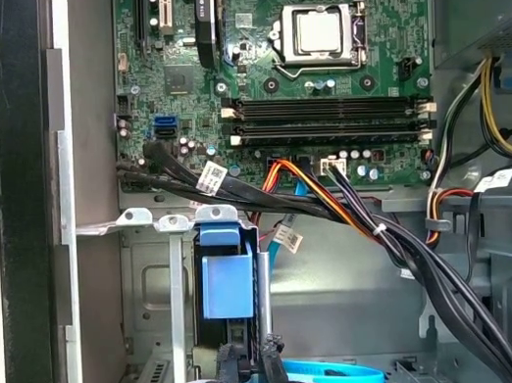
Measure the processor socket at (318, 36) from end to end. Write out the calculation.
True size ≈ 7.5 cm
Opposite edges: (269, 39), (365, 34)
Size in the image = sqrt((365 - 269)^2 + (39 - 34)^2) = 96 px
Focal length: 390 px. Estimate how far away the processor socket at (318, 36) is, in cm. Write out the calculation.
Depth = focal length * true size / size in the image = 390 * 7.5 / 96 = 30.5 cm
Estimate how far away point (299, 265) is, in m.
0.322
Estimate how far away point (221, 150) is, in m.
0.300
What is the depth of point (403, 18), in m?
0.301
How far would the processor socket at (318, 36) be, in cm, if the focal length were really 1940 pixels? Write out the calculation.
Depth = focal length * true size / size in the image = 1940 * 7.5 / 96 = 151.6 cm
